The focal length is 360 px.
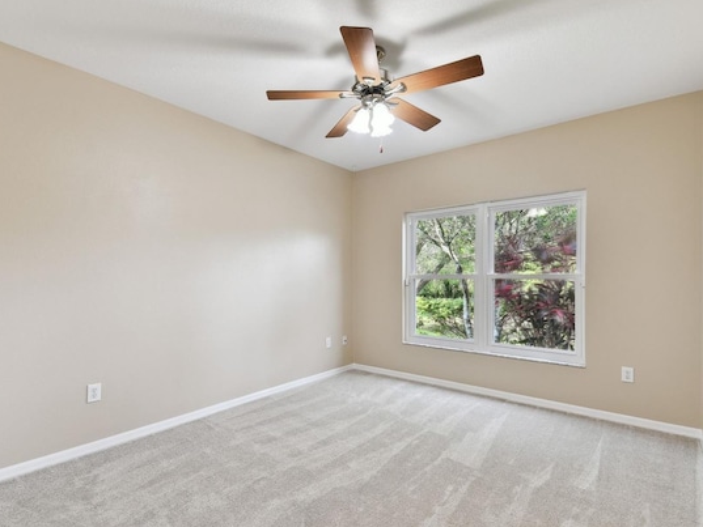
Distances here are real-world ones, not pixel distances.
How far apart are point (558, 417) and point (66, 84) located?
437 centimetres

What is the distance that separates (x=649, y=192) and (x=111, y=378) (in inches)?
167

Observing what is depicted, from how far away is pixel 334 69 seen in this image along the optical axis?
2.41 metres

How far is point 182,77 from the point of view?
2.50 meters

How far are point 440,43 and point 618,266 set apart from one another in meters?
2.26

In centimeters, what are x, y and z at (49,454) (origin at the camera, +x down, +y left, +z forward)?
(120, 189, 224)

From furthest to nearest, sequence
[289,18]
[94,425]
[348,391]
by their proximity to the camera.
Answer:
[348,391], [94,425], [289,18]

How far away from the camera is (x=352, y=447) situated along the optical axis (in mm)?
2500

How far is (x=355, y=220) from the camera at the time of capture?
4.67m

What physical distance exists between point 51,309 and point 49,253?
0.36m

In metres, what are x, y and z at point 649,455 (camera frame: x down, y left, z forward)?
(1.26, -1.95, 2.38)

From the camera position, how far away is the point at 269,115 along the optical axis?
3.07 m

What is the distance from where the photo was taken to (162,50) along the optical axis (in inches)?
87.1

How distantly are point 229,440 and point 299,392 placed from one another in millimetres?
1081

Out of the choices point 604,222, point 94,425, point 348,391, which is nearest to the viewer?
point 94,425

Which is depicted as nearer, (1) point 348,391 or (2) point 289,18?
(2) point 289,18

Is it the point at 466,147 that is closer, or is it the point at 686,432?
the point at 686,432

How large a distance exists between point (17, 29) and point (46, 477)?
2561 millimetres

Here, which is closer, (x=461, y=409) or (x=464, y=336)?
(x=461, y=409)

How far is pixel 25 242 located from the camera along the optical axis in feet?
7.18

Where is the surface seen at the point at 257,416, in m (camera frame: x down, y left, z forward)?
(1.29, 0.79, 3.03)

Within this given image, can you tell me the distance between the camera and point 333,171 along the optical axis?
14.5ft

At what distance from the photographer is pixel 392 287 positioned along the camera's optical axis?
14.2 ft
